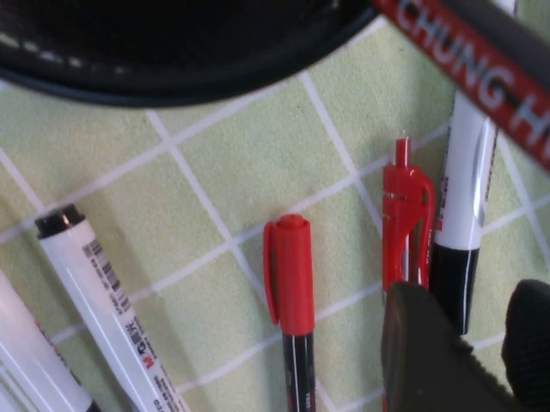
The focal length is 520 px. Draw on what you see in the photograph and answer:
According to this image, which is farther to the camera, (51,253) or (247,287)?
(247,287)

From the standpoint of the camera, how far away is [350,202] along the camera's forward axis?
175 mm

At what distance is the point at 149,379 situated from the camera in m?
0.17

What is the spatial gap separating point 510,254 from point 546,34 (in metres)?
0.07

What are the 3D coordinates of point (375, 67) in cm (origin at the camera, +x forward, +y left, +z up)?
(16.4, -3.3, 4.6)

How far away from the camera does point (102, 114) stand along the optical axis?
163 mm

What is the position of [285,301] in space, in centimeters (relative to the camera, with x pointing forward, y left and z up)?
(17.3, -0.5, -3.0)

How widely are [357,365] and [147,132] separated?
11.1cm

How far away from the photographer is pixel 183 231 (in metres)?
0.17

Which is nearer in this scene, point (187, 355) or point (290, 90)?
point (290, 90)

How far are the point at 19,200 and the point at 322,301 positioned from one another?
10.6 centimetres

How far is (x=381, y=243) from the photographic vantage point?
0.18m

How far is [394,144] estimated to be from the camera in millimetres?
171

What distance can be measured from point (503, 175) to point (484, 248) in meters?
0.03

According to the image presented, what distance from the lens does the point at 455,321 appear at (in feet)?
0.57

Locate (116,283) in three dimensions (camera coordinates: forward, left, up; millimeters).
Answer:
(170, 50, -23)

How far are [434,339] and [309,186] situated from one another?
0.286ft

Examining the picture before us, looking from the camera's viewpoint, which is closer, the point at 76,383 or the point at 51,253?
the point at 51,253

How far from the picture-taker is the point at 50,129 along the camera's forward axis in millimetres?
163

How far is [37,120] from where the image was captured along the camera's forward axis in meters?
0.16

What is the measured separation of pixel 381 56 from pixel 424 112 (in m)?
0.02
